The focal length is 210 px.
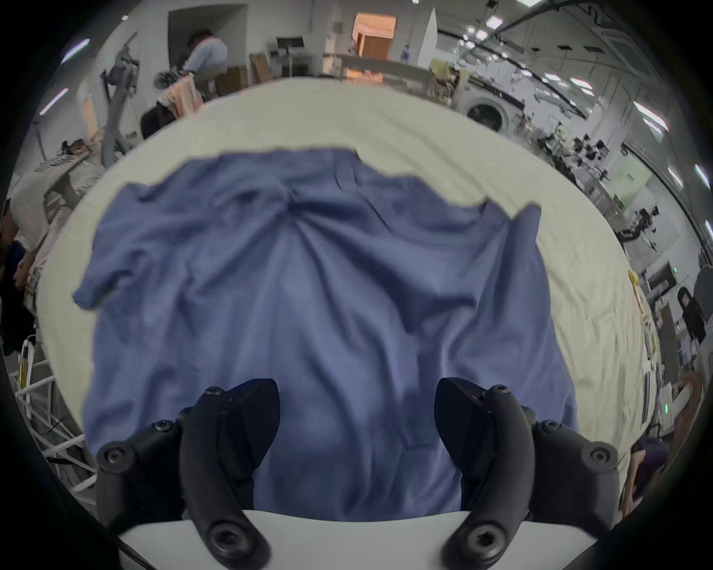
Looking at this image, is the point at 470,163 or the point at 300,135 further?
the point at 470,163

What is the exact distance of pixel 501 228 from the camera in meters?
0.206

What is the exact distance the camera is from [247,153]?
20.9cm

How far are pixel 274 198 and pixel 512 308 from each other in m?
0.242

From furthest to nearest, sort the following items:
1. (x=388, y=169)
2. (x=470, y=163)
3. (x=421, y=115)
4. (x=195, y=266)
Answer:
(x=421, y=115)
(x=470, y=163)
(x=388, y=169)
(x=195, y=266)

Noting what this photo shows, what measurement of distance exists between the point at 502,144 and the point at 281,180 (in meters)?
0.753

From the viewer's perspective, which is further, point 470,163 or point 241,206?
point 470,163

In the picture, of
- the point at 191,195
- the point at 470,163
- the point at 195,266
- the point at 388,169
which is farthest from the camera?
the point at 470,163

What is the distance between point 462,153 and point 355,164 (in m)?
0.251

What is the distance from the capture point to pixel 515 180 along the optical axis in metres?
0.321

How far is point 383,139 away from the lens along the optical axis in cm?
26.9

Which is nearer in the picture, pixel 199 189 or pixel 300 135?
pixel 199 189

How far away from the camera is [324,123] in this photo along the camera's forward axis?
279 mm

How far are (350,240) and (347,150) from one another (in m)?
0.166

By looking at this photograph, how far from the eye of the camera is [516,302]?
0.164m

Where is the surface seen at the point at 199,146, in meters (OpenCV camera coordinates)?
(-0.247, -0.219, 0.219)

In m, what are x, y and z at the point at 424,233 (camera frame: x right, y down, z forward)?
(0.061, -0.048, 0.181)

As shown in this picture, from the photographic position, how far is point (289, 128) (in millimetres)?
256

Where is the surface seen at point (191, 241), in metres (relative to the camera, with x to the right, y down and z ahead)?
(-0.146, -0.039, 0.145)

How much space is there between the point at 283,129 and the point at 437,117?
46.2cm

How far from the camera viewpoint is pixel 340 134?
0.849 feet

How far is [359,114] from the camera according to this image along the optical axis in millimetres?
328

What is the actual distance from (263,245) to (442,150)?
1.090ft
